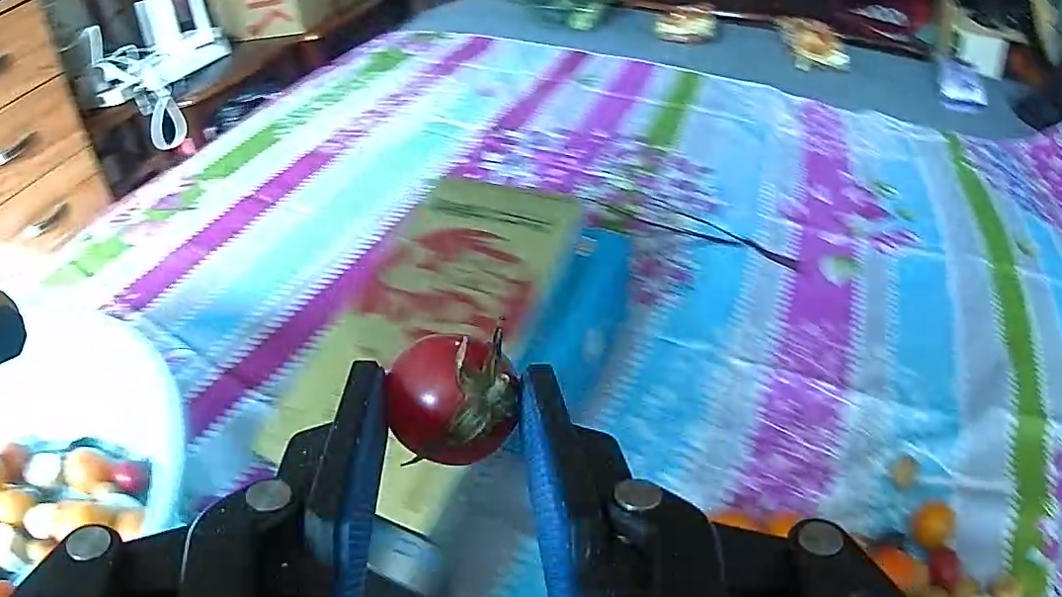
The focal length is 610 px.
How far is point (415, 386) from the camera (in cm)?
11.5
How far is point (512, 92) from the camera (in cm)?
89.1
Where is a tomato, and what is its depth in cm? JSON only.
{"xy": [452, 396], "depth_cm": 11.3}
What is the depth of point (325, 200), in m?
0.695
